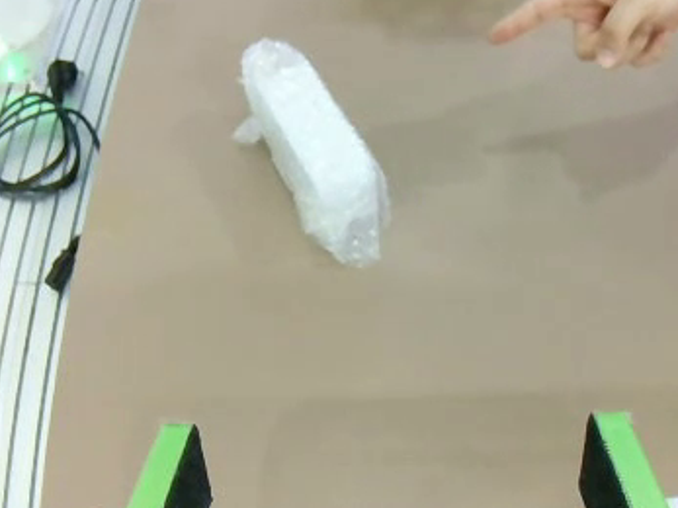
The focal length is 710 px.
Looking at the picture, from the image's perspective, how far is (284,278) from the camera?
0.575 m

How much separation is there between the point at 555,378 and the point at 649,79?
0.333 meters

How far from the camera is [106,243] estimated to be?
1.976ft

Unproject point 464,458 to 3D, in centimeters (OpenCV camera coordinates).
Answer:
(8.9, 14.8, 49.8)

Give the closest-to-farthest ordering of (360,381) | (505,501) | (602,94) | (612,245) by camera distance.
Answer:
(505,501) → (360,381) → (612,245) → (602,94)

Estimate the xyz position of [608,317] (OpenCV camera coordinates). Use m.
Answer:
(0.214, 0.052, 0.540)

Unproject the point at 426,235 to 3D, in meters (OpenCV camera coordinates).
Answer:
(0.072, -0.015, 0.586)

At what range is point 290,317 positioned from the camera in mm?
559

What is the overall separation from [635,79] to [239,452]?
50.8 centimetres

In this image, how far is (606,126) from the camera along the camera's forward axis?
627 mm

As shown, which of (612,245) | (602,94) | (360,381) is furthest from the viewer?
(602,94)

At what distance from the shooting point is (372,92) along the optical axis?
0.660m

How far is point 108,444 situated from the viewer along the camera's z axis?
518 millimetres

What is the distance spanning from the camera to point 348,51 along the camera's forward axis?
0.686 metres

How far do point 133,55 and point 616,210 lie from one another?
50.1 cm

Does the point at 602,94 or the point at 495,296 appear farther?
the point at 602,94

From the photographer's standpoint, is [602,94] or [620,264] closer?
[620,264]

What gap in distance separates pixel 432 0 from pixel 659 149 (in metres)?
0.283

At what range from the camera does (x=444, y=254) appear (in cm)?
57.5

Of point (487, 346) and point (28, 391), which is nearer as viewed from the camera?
point (487, 346)

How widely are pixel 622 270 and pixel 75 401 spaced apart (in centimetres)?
45.7

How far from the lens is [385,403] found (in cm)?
52.1

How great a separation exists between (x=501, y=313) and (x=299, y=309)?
0.158 metres
